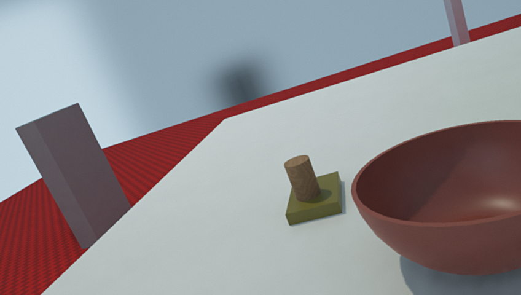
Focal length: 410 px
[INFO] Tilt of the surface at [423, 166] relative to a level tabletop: 72°
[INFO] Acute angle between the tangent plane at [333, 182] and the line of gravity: 90°
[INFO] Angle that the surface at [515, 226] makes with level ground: 83°
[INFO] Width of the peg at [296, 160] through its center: 2.2 centimetres
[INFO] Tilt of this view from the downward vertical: 74°
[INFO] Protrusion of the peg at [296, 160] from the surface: 3.3 centimetres
